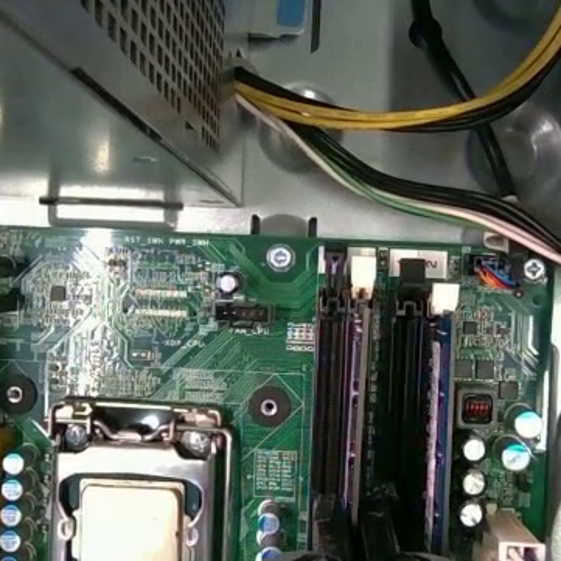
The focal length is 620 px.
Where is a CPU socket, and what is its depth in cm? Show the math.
Pixel: (142, 504)
Opposite edges: (52, 513), (230, 513)
Size in the image = 230 - 52 = 178 px
True size: about 5.1 cm
Depth = focal length * true size / size in the image = 620 * 5.1 / 178 = 17.8 cm
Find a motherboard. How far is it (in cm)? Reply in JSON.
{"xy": [69, 415], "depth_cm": 17.7}
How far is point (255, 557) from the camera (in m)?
0.177
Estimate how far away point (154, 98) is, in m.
0.095
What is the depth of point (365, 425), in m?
0.166
